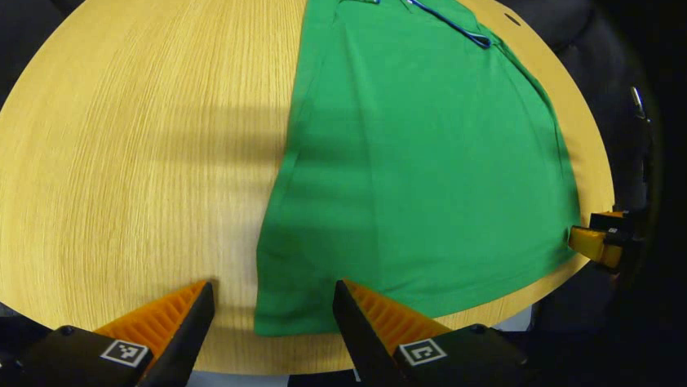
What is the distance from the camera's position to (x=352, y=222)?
0.159 metres

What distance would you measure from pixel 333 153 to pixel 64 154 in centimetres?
21.3

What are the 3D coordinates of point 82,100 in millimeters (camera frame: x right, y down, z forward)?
(-217, -93, 125)

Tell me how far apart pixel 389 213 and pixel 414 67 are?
155mm

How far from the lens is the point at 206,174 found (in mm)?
144

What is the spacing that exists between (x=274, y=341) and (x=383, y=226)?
0.106 m

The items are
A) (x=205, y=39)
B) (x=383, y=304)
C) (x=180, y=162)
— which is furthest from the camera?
(x=205, y=39)

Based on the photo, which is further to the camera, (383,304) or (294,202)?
(294,202)

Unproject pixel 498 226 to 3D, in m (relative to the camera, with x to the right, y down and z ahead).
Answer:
(0.132, 0.031, 0.190)

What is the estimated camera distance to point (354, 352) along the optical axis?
10.5 centimetres

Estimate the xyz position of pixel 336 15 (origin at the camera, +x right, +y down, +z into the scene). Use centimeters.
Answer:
(0.7, -20.6, 21.3)

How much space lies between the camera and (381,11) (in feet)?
0.770

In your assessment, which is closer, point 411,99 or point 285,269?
point 285,269

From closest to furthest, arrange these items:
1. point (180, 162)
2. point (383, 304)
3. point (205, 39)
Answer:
point (383, 304), point (180, 162), point (205, 39)

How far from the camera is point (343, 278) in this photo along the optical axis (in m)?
0.150

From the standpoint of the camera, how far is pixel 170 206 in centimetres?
13.3

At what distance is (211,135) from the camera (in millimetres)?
151

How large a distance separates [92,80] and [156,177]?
14.9 centimetres

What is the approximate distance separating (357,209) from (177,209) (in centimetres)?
11.2

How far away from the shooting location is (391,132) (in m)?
0.183

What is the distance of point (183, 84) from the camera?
154mm

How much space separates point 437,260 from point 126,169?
0.223m
